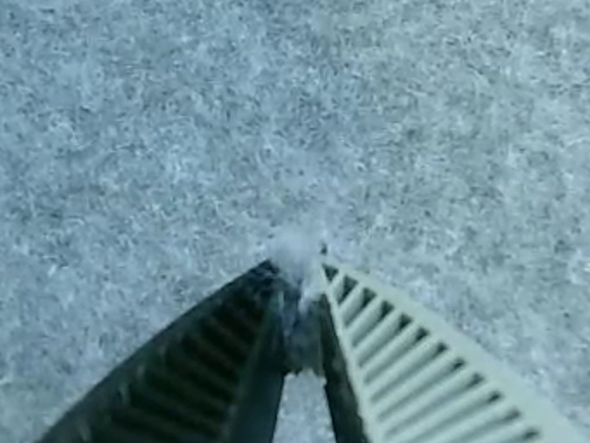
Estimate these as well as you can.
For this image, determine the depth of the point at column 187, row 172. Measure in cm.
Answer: 17.2 cm.
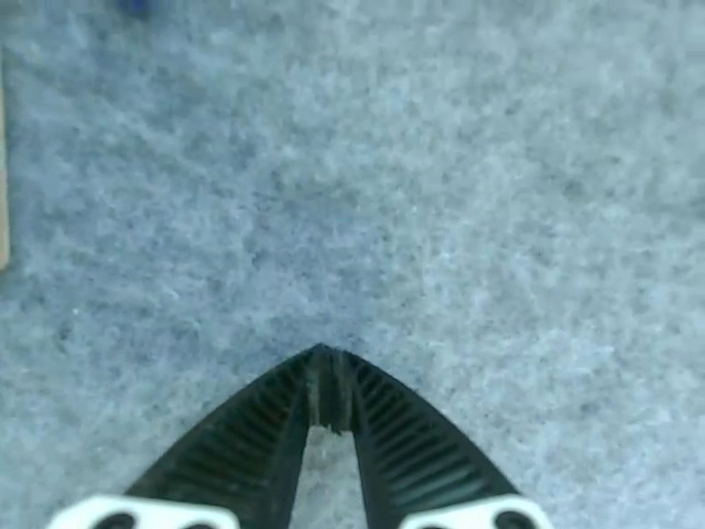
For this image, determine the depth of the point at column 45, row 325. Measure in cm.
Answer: 11.1 cm.
